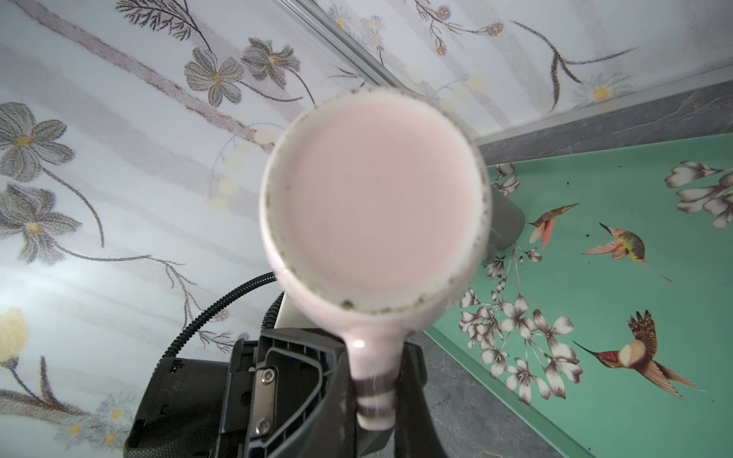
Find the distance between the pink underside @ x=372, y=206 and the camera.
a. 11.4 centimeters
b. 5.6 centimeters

b

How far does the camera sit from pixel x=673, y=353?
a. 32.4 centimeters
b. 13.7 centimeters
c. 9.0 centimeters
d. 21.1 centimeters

d

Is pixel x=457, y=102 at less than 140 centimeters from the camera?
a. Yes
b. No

a

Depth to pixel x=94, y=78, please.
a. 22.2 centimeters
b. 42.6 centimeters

b

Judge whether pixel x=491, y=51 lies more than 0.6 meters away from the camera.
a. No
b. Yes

a

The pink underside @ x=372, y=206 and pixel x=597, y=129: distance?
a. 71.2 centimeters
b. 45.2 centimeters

b

